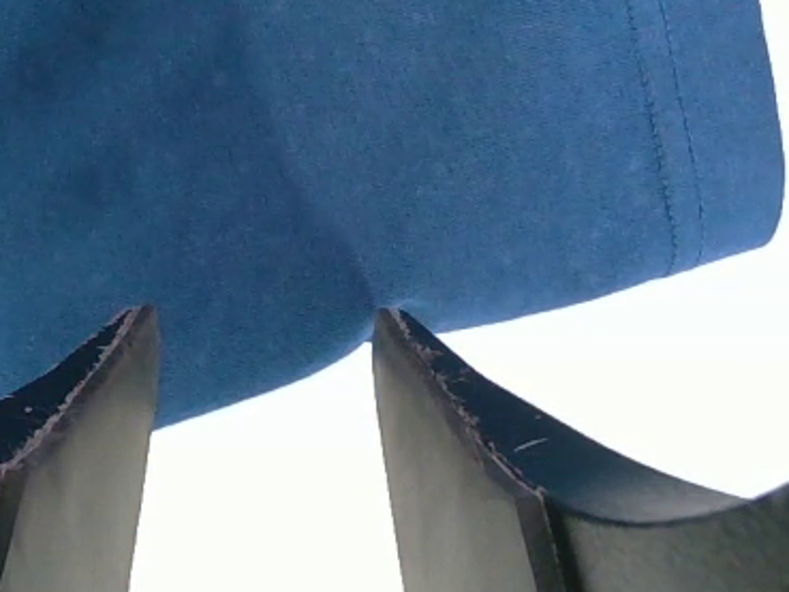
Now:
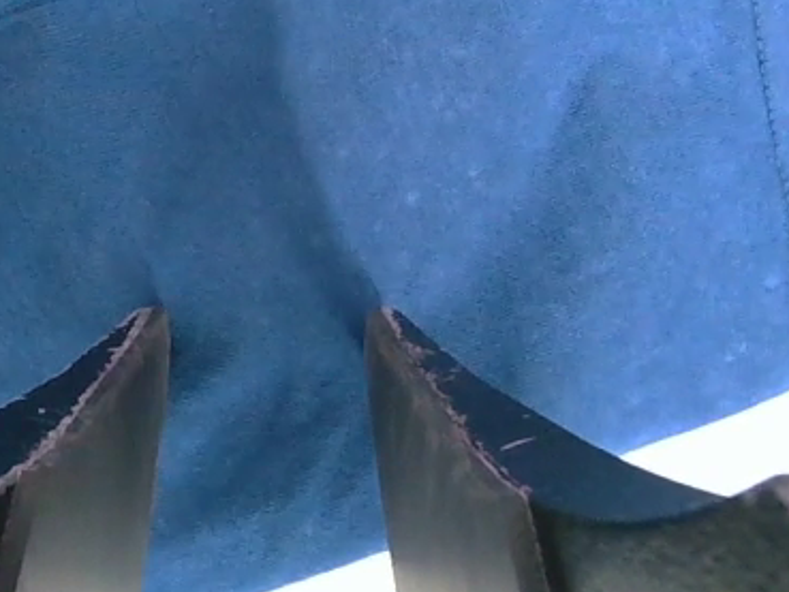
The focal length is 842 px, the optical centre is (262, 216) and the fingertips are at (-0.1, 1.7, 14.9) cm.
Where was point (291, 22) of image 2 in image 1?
out of view
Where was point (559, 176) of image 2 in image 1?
[445, 50]
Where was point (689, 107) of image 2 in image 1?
[559, 0]
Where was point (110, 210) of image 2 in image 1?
[45, 51]
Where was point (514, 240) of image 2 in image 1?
[404, 104]
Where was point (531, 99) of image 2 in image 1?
out of view
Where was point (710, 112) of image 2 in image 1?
[578, 5]
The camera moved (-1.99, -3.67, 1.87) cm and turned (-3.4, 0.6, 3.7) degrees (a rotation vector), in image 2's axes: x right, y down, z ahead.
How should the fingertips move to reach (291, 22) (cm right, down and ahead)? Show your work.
Match in image 1: out of view, so can't triangulate
Estimated depth ~ 13.0 cm
Right of the camera = (x - centre x) * depth / focal length = (291 - 262) * 13.0 / 842 = 0.4 cm
Down from the camera = (y - centre y) * depth / focal length = (22 - 216) * 13.0 / 842 = -3.0 cm
Offset = (right, down, depth) - fingertips = (0.4, -3.0, 13.0) - (-0.1, 1.7, 14.9) = (0.5, -4.7, -1.9) cm
Between the fingers? no
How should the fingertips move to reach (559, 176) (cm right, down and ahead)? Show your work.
Match in image 1: (445, 50)
Lens distortion: small
Corrected for the turn = (445, 50) rotated by (3.4, -0.6, -3.7) degrees = (425, -14)
Shift in y = -14 - 176 = -190 px
Pixels from centre = -14 - 216 = -230 px
Depth = (focal length * move down - pixels from centre * move ahead) / shift = (842 * (-3.67) - (-230) * 1.87) / (-190) = (-3090.14 - (-430.1)) / (-190) = -2660.04 / (-190) = 14.0 cm
Right of the camera = (x - centre x) * depth / focal length = (559 - 262) * 14.0 / 842 = 4.9 cm
Down from the camera = (y - centre y) * depth / focal length = (176 - 216) * 14.0 / 842 = -0.7 cm
Offset = (right, down, depth) - fingertips = (4.9, -0.7, 14.0) - (-0.1, 1.7, 14.9) = (5.0, -2.4, -0.9) cm
Between the fingers? no
